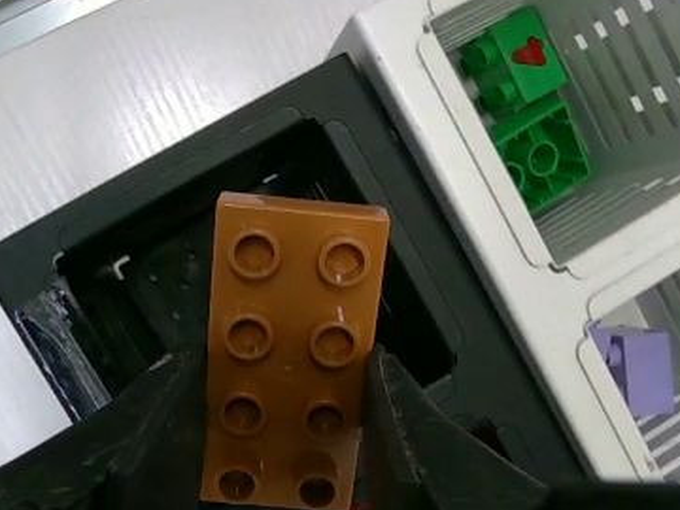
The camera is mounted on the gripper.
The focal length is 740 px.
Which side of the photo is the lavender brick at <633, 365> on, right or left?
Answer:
right
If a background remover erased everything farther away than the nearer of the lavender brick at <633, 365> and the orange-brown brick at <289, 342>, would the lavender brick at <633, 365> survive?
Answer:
no
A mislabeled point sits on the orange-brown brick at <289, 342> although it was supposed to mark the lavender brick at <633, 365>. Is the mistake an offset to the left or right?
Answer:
left
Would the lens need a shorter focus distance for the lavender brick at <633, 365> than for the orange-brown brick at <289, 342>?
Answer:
no
